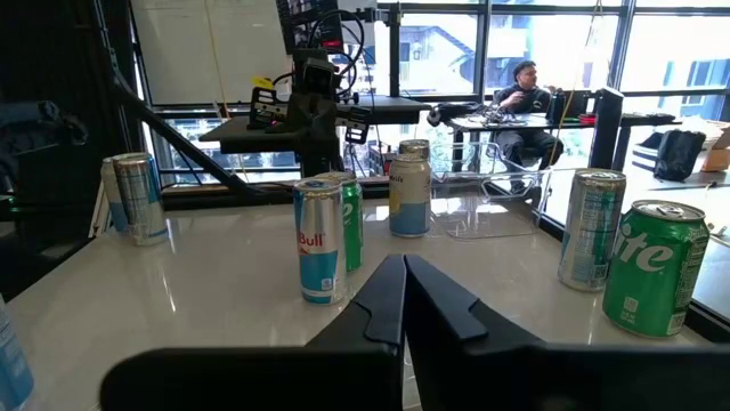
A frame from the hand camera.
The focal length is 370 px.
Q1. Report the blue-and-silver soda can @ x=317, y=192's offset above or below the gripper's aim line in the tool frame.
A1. It's 6.1 cm down.

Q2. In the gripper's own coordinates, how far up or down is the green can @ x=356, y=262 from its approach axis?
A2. It's 18.0 cm down.

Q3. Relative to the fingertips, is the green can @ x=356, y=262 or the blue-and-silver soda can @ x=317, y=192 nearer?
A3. The blue-and-silver soda can is the nearer one.

